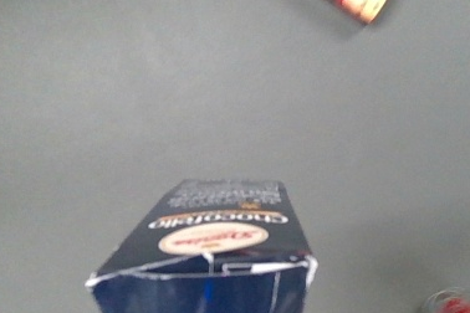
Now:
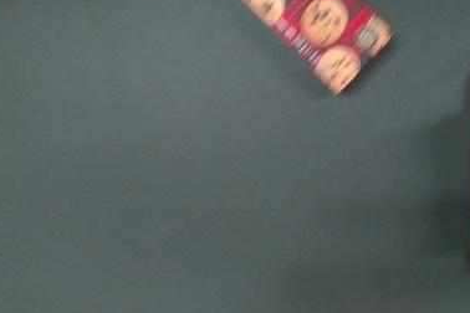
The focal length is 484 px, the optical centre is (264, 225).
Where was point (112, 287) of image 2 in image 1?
hidden
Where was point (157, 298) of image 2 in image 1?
hidden
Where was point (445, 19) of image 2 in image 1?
out of view
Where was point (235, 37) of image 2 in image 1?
out of view
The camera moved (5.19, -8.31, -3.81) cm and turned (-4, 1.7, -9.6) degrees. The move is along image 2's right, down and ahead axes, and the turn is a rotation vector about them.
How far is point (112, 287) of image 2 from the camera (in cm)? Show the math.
Same point in image 1: hidden, so can't triangulate
Estimated depth ≈ 63.7 cm
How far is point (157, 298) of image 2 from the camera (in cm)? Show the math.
Same point in image 1: hidden, so can't triangulate
Estimated depth ≈ 63.7 cm
